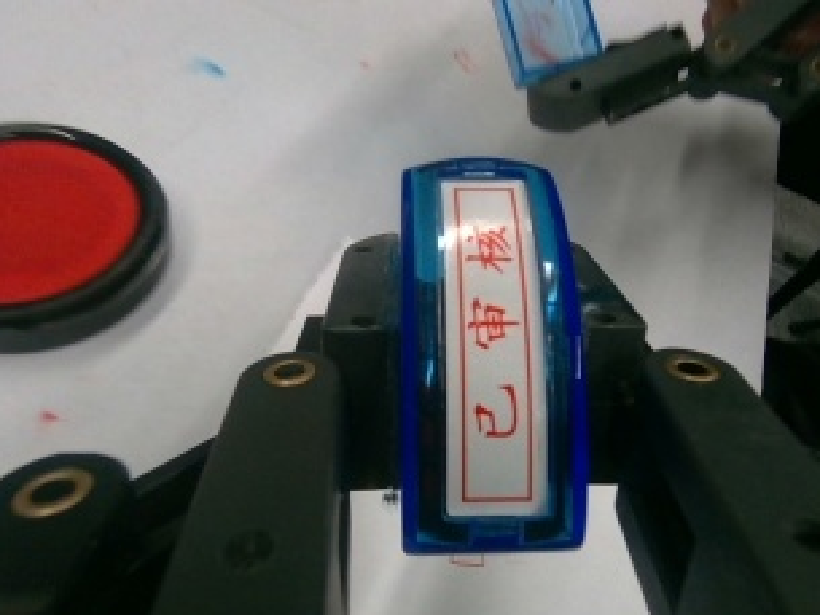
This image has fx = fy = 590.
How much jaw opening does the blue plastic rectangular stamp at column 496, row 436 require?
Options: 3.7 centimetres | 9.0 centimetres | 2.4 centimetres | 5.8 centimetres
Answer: 2.4 centimetres
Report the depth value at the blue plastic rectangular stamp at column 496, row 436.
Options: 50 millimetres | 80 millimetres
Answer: 80 millimetres
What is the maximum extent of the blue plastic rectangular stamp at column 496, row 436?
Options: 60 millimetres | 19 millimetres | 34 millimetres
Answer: 60 millimetres
